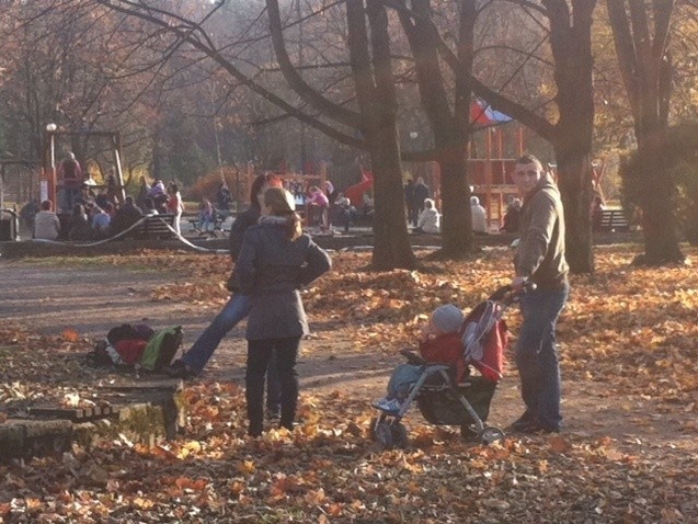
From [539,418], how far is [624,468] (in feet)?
4.97

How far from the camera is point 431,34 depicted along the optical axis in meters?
23.2

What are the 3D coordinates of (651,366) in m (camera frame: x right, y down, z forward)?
(2.73, 0.94, 13.04)

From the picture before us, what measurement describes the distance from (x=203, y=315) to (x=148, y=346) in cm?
681

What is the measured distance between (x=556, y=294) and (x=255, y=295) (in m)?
1.95

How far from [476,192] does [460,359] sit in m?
36.2

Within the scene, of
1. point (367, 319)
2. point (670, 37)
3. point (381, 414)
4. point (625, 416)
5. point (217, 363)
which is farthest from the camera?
point (670, 37)

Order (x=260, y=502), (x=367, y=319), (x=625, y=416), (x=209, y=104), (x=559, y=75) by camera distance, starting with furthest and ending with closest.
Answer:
1. (x=209, y=104)
2. (x=559, y=75)
3. (x=367, y=319)
4. (x=625, y=416)
5. (x=260, y=502)

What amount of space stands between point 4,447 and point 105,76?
55.3 feet

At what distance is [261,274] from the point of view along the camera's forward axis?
9031 millimetres

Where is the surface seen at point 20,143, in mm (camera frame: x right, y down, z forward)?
(-15983, -5780, 70256)

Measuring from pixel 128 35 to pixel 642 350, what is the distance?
664 inches

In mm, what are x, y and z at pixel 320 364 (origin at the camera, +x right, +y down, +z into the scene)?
(-264, 948, 13367)

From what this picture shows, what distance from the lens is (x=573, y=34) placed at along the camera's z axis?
21.7 meters

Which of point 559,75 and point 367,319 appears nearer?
point 367,319

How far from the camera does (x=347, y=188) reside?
61938 mm

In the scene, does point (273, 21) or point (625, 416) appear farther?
point (273, 21)

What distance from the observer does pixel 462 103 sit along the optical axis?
27234 mm

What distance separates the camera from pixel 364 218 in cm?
5012

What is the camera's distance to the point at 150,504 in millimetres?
6723

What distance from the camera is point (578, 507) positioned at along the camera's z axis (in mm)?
7007

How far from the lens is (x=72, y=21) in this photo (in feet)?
70.5

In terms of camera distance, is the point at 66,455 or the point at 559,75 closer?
the point at 66,455
